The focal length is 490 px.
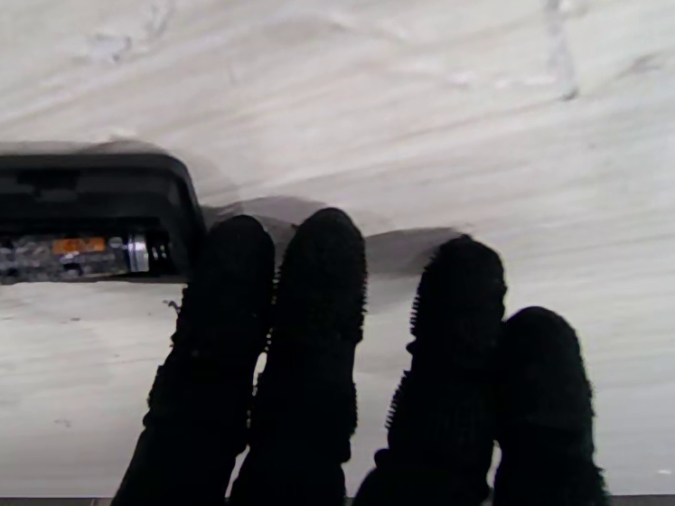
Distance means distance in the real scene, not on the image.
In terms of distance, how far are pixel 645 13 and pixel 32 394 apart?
0.229 m

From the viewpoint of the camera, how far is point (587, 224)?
11.3 cm

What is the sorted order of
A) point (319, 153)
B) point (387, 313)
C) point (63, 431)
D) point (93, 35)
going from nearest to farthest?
point (93, 35) < point (319, 153) < point (387, 313) < point (63, 431)

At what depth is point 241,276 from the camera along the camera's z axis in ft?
0.293

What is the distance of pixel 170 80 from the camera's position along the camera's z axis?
78mm

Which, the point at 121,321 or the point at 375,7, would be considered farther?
the point at 121,321

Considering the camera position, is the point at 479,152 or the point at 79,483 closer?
the point at 479,152

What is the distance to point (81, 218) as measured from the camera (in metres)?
0.094

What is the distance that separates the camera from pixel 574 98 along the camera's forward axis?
8.7cm

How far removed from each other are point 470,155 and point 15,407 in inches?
8.86

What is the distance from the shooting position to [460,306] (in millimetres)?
96

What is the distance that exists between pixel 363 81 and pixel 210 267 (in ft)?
0.134

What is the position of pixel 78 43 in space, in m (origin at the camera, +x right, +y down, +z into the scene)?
(-0.040, -0.032, 0.071)

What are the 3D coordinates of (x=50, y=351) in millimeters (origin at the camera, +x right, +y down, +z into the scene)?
(-101, 34, 157)

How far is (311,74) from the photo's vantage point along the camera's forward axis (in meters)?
0.080

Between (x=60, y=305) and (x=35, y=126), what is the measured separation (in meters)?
0.070

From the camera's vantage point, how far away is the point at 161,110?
3.23 inches

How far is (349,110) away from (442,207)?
0.103 feet

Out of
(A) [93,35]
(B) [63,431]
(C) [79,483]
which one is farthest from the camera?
(C) [79,483]

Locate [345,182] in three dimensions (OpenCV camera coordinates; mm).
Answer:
(1, -13, 98)

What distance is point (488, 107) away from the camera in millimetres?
87

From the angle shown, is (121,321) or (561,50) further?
(121,321)
